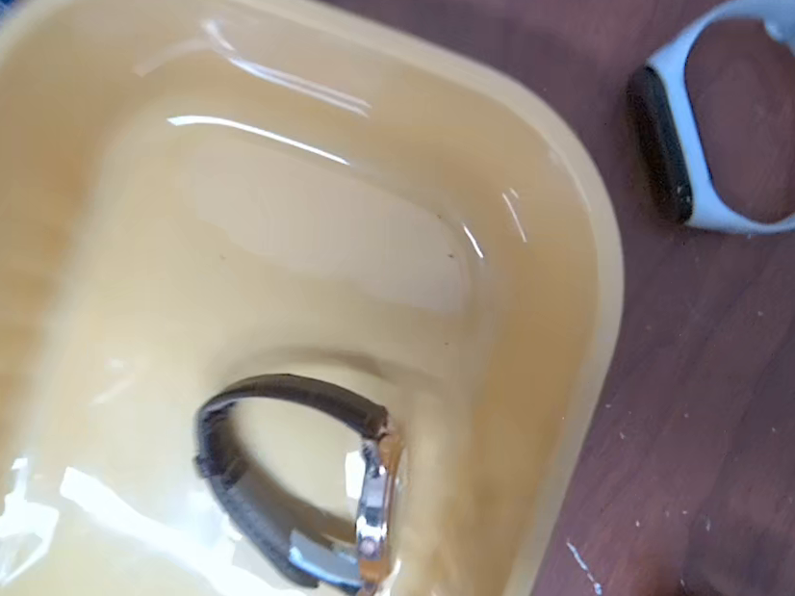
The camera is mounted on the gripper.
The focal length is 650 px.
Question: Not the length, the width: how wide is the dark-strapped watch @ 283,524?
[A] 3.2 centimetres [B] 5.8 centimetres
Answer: [B]

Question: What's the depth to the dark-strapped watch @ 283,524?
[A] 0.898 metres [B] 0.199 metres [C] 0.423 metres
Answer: [B]

